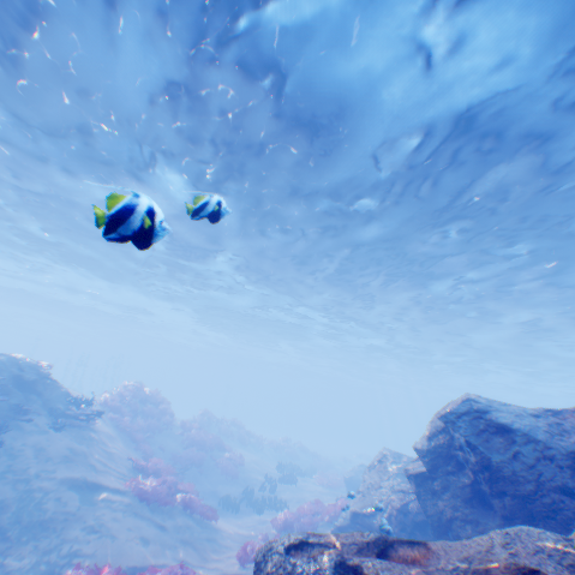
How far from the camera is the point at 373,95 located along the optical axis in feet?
35.5

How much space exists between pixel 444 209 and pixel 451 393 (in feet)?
229

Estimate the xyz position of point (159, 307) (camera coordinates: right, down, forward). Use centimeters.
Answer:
(-1402, 239, 4111)

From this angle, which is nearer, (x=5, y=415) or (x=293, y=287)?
(x=5, y=415)

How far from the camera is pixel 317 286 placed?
2623cm

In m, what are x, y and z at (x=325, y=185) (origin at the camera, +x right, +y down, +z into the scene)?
(1.40, -3.75, 15.00)

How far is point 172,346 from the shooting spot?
244 ft

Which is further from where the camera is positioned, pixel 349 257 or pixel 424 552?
pixel 349 257

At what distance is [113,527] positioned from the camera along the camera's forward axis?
10.2 meters

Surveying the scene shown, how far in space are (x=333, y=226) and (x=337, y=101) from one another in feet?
23.6

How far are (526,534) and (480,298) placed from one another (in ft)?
72.0

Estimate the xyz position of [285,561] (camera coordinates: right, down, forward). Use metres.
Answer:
(-0.03, 3.37, 4.41)

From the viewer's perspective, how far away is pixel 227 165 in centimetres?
1467

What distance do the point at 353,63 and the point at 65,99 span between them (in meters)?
9.07

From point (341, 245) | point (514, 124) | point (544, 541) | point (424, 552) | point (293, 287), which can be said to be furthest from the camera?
point (293, 287)

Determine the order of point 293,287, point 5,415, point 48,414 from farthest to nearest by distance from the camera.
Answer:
1. point 293,287
2. point 48,414
3. point 5,415

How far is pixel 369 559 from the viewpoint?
13.2ft

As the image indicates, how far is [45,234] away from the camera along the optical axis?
81.1 ft

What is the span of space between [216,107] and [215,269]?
49.2ft

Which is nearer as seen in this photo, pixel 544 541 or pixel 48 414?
pixel 544 541

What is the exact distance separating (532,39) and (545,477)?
8.78 metres

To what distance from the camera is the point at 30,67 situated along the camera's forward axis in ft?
38.0

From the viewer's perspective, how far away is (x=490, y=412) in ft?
24.0
